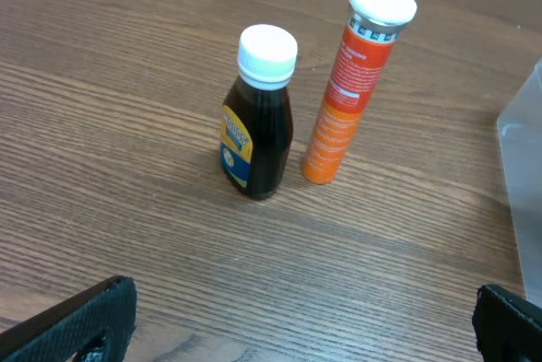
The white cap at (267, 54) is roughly 0.028 m across.
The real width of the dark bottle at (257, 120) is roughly 0.040 m.
